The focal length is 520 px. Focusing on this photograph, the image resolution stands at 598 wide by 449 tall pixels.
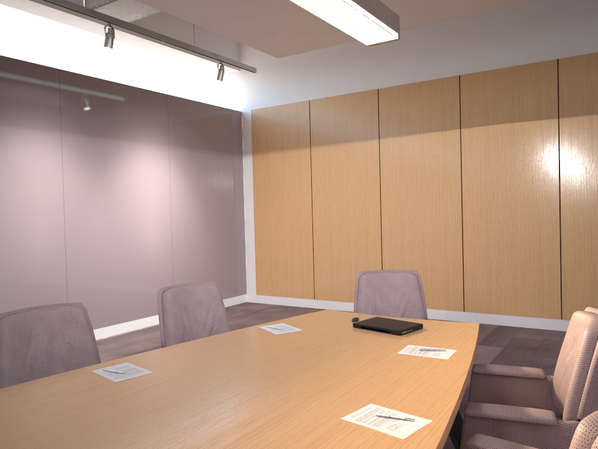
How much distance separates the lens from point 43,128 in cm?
548

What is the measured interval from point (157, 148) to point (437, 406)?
19.0 ft

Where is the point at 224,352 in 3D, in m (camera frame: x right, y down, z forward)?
(-0.35, 0.61, 2.47)

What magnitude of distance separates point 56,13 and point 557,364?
19.5ft

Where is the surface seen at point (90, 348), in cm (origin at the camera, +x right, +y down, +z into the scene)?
(-111, 66, 276)

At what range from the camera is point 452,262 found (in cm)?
647

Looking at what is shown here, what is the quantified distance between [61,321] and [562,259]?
5.21 meters

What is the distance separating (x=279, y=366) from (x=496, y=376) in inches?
43.7

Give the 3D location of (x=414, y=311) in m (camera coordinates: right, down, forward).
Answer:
(0.84, 0.63, 3.79)

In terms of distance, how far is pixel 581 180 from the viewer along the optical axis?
5.67 m

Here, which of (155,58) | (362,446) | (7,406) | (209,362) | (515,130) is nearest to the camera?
(362,446)

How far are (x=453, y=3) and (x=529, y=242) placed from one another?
299cm

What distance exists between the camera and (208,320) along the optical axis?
136 inches

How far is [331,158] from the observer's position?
7.37 metres

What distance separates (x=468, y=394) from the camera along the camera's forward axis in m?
3.91

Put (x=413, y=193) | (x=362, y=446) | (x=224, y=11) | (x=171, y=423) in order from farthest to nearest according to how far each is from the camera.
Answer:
(x=413, y=193)
(x=224, y=11)
(x=171, y=423)
(x=362, y=446)

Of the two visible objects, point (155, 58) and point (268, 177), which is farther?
point (268, 177)

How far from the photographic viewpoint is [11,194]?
5.20 metres

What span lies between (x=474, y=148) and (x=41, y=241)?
16.5ft

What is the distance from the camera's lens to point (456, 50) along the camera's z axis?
637cm

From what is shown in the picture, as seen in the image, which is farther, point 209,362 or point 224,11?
point 224,11

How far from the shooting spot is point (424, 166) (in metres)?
6.63

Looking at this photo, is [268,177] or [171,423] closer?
[171,423]
